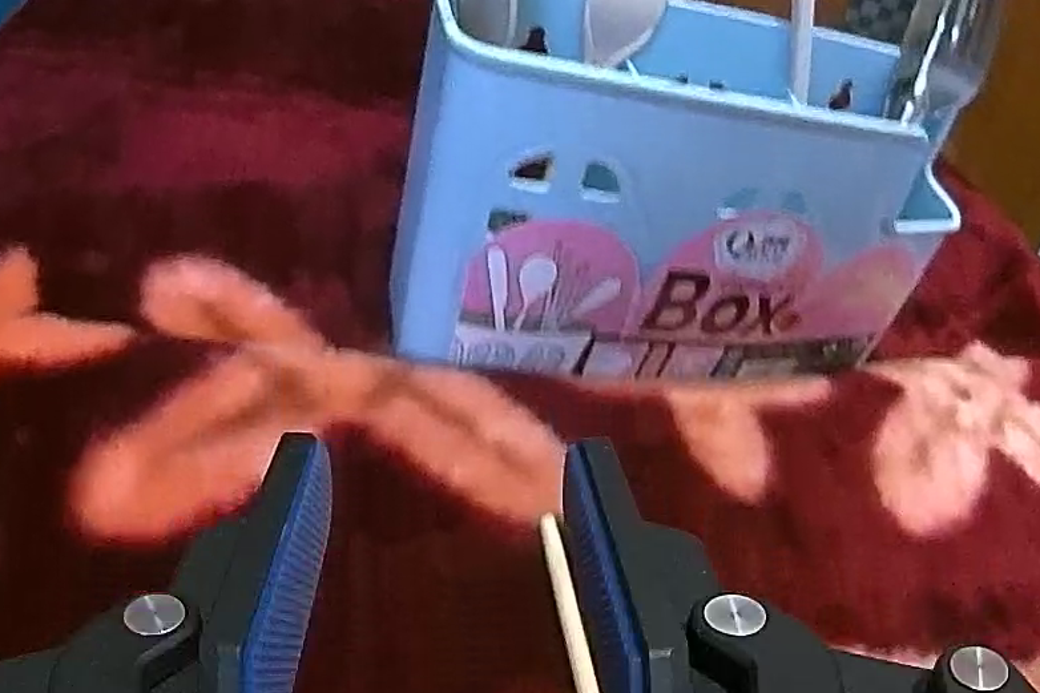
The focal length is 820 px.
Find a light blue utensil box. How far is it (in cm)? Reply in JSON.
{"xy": [660, 214], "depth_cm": 22.3}
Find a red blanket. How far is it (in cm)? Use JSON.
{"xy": [121, 268], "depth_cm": 27.6}
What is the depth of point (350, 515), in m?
0.199
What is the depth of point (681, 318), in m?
0.250
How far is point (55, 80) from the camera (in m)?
0.348
